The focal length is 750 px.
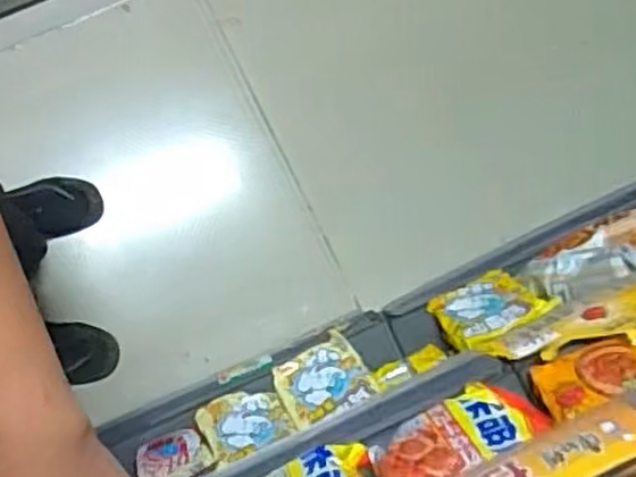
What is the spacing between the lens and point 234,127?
4.743 ft

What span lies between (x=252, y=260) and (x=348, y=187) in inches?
13.42

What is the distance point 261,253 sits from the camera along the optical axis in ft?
4.763

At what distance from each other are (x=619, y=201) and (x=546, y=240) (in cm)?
15.0

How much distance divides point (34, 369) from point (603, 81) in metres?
1.490

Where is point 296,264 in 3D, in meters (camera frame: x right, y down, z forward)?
(-0.044, 0.047, 1.447)

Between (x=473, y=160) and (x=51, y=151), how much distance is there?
0.873m

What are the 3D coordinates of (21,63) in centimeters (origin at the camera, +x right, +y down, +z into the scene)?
(-57.8, -34.3, 137.4)

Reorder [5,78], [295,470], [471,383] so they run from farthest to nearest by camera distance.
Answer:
[5,78] > [471,383] > [295,470]

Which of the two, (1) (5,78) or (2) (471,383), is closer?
(2) (471,383)

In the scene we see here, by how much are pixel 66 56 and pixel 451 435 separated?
1.044 m

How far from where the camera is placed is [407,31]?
1.531 m

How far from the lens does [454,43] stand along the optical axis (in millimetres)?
1552

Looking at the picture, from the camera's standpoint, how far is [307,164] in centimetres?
166.4

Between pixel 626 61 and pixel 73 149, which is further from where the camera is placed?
pixel 626 61

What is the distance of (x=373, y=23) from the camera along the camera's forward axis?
1.512 m

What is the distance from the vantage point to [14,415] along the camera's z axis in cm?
30.9

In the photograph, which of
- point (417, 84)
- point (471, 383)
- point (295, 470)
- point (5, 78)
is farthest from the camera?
point (417, 84)

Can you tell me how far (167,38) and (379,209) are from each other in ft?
1.977

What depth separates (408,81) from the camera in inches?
62.88

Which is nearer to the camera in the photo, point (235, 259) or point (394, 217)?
point (235, 259)

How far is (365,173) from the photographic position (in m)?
1.682

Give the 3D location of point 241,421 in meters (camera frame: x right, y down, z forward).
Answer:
(-0.114, 0.263, 1.106)
